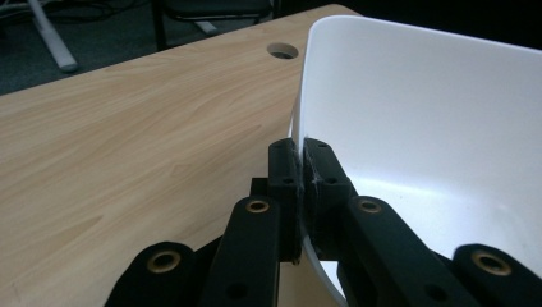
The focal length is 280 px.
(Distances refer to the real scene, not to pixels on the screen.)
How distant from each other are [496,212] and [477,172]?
40mm

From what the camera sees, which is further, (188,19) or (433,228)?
(188,19)

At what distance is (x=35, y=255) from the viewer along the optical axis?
19.7cm

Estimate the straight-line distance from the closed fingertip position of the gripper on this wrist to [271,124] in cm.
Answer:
20.7

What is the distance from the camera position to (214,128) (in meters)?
0.300

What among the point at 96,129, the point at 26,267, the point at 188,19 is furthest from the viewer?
the point at 188,19

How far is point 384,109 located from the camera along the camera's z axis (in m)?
0.223

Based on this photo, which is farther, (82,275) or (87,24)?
(87,24)

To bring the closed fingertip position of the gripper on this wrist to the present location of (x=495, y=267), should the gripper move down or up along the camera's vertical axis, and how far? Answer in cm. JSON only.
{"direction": "down", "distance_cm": 1.6}

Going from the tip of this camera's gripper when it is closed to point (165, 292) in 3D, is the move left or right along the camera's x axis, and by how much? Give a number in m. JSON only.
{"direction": "left", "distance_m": 0.030}

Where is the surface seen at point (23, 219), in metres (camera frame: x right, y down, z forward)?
(-0.190, 0.051, 0.212)

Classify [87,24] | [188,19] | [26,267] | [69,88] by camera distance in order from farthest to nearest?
[87,24] → [188,19] → [69,88] → [26,267]

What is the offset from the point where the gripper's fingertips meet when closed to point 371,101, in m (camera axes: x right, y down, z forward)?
(0.070, -0.048, 0.106)

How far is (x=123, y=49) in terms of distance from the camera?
54.70 inches

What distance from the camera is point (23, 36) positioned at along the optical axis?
4.424 feet

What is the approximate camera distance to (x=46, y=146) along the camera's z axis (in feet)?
0.845

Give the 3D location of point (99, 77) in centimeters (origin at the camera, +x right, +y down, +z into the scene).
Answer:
(-20.5, -9.1, 32.9)

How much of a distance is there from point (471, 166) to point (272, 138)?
18.6cm

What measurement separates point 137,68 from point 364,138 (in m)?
0.291

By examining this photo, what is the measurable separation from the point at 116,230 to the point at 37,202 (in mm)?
71

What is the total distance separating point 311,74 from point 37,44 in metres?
1.677

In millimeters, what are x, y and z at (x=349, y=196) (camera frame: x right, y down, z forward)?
(22, 12, 76)

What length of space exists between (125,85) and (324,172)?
32.1cm

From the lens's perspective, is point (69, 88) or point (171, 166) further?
point (69, 88)

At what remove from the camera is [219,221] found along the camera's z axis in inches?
9.08

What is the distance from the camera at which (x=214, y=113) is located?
0.316 meters

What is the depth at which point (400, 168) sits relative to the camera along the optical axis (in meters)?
0.247
